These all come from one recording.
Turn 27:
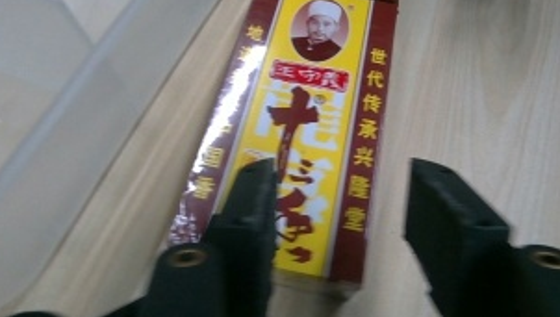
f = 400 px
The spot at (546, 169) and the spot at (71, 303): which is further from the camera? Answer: the spot at (546, 169)
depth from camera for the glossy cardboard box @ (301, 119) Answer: 0.145 meters
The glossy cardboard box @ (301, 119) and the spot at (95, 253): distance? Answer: 0.085 meters
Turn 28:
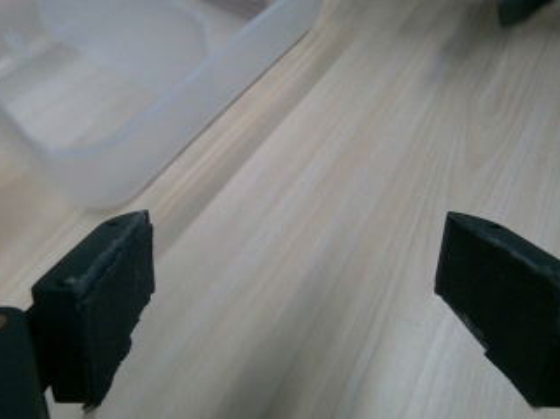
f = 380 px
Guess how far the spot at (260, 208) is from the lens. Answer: 0.188 meters
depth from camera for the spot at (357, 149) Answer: 0.216 meters
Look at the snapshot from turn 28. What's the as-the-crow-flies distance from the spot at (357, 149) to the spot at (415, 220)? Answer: 0.052 meters
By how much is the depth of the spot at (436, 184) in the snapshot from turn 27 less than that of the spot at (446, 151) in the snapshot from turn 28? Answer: 0.140 meters
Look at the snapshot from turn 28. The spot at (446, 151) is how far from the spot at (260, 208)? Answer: 0.117 meters
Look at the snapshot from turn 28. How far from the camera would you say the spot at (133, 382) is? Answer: 0.139 meters
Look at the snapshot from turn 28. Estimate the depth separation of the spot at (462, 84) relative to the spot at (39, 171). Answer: 0.093 meters
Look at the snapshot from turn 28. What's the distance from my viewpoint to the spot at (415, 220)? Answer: 0.194 meters
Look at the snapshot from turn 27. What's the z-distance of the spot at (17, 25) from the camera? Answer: 0.130 meters
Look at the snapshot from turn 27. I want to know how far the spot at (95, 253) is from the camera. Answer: 0.140 meters
